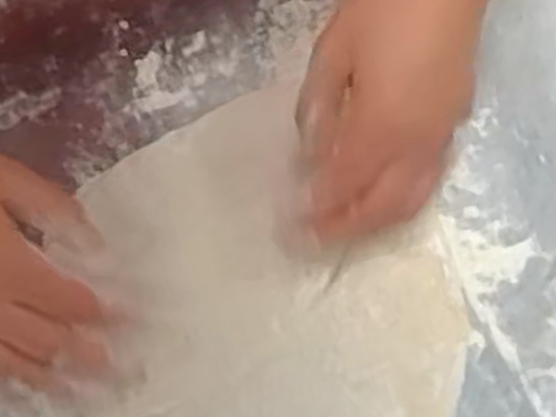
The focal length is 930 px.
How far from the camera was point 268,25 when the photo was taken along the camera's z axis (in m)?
0.529

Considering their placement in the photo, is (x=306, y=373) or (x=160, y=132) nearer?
(x=306, y=373)

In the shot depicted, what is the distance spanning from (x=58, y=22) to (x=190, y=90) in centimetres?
8.5

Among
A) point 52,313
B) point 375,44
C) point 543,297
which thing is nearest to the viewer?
point 375,44

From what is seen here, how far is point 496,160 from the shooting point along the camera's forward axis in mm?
510

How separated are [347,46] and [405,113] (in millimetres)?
41

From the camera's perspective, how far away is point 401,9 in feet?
1.313

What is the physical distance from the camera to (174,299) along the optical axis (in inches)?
18.37

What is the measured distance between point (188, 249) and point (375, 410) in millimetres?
124

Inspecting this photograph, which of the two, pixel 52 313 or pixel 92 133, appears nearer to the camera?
pixel 52 313

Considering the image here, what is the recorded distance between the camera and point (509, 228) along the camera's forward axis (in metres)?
0.503

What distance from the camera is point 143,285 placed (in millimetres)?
468

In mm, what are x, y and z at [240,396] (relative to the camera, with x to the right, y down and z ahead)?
(-18, 92, 454)

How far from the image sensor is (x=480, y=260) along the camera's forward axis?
0.497m

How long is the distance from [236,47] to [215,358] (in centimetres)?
17.8

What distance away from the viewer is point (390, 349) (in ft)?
1.518

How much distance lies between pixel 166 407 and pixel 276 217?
11.2 cm

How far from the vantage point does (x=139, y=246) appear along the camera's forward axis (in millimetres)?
478

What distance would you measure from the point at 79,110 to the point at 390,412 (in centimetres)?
23.3

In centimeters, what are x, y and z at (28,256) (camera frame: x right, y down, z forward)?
(-12.1, 2.3, 44.5)

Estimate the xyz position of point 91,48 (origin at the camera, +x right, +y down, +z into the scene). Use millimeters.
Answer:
(-105, -90, 520)

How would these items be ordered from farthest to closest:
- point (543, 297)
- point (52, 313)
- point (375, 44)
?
point (543, 297)
point (52, 313)
point (375, 44)

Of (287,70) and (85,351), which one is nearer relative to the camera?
(85,351)
